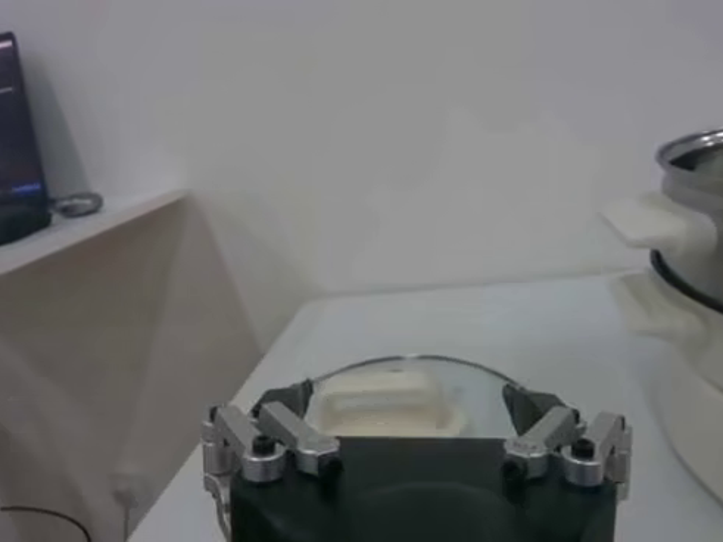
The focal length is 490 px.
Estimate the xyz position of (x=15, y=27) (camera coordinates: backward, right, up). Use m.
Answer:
(-0.792, -0.543, 0.383)

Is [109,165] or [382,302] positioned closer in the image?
[382,302]

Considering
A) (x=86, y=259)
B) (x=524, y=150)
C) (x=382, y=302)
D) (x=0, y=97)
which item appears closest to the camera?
(x=524, y=150)

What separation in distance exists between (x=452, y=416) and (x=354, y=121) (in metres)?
0.460

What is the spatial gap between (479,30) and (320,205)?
332mm

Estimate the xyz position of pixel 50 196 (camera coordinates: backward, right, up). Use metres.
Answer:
(-0.872, -0.540, 0.129)

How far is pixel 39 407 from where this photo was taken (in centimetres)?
107.3

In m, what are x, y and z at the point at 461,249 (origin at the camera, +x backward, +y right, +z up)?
(-0.719, 0.151, 0.032)

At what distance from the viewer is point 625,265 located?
2.178 feet

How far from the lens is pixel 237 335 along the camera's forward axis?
2.880ft

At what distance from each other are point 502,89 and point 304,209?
13.38 inches

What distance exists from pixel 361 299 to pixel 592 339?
338 millimetres

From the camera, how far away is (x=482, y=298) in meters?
0.666

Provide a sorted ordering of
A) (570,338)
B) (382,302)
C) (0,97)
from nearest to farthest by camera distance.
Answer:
1. (570,338)
2. (382,302)
3. (0,97)

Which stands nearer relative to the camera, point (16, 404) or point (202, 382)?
point (202, 382)

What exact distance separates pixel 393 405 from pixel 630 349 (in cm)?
26.8

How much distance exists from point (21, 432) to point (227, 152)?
84.8 cm

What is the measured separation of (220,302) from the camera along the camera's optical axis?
86.4 cm

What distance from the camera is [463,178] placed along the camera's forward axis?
68.8 cm

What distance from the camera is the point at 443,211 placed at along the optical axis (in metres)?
0.708

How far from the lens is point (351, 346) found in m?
0.612

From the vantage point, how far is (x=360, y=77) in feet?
2.235

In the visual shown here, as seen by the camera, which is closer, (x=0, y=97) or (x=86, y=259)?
(x=0, y=97)
